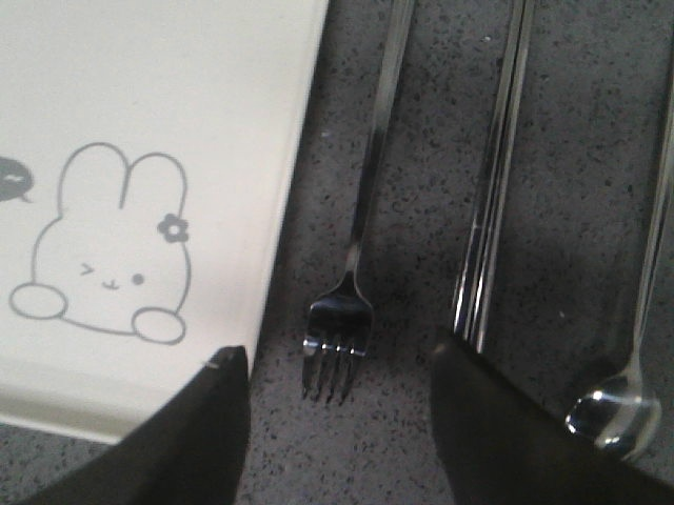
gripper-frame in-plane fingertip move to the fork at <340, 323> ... Left: 1 mm, then down: 32 mm
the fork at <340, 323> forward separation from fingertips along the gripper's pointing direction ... 83 mm
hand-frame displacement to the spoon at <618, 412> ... Right: 112 mm, then down: 69 mm, then forward: 77 mm
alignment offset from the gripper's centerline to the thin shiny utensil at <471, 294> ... Right: 51 mm, then down: 22 mm
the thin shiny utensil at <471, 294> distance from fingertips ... 105 mm
